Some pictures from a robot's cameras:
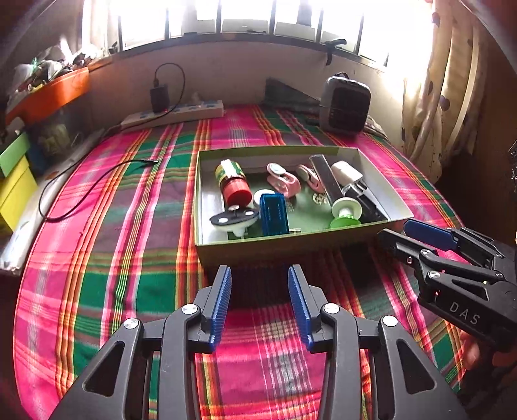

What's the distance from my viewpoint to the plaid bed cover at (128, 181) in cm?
24.4 cm
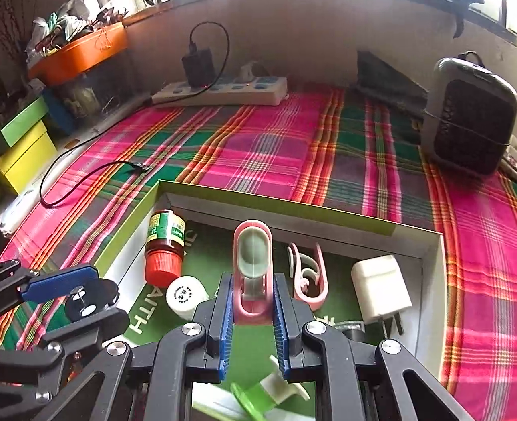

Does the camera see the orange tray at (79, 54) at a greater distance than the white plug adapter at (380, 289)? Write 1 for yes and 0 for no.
1
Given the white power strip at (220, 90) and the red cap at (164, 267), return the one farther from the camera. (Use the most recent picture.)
The white power strip
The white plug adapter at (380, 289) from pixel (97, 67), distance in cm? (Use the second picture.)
62.3 cm
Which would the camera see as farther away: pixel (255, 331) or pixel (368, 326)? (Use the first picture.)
Pixel (255, 331)
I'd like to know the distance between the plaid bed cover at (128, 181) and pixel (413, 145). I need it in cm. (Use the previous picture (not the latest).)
72.7 cm
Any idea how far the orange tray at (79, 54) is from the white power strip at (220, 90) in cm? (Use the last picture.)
32.5 cm
